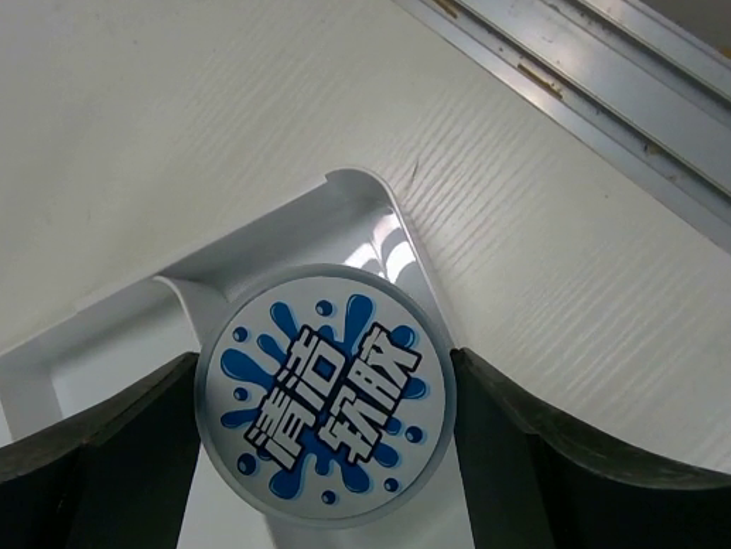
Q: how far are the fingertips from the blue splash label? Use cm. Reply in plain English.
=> Looks like 2.3 centimetres.
